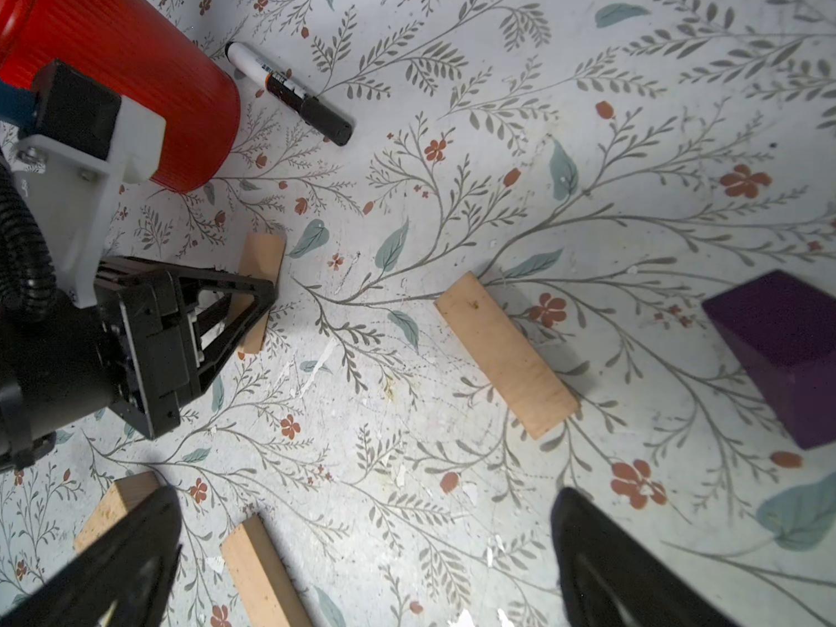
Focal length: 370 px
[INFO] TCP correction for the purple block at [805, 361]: Right by 14.3 centimeters, then up by 1.5 centimeters.
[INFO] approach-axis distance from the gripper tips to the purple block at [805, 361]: 3.6 centimeters.
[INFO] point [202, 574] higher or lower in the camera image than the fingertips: Lower.
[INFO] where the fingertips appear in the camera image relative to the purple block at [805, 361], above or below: Below.
